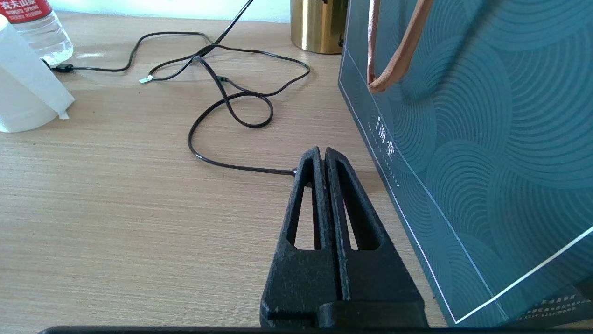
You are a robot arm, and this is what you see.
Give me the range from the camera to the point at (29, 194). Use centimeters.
29.2cm
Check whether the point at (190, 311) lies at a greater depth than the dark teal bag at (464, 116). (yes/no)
Yes
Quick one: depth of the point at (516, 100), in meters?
0.133m
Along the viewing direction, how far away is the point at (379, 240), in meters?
0.085m
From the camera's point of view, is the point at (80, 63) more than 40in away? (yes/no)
No
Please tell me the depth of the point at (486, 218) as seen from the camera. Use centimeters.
16.2cm
